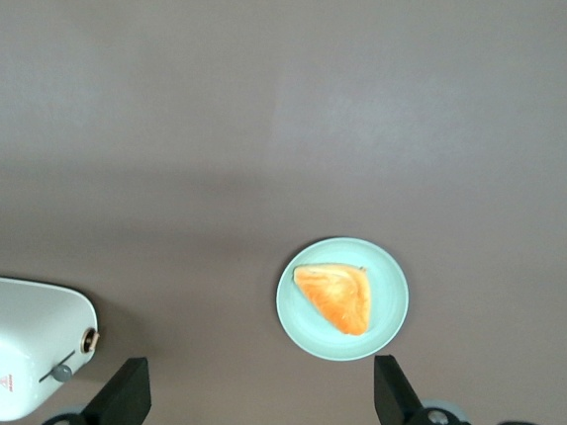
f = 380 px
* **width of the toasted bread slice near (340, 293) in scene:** 3.7 in.
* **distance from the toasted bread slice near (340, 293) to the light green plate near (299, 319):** 3.5 in.
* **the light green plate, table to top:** 0.7 in.
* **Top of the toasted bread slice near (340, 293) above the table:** 1.6 in.
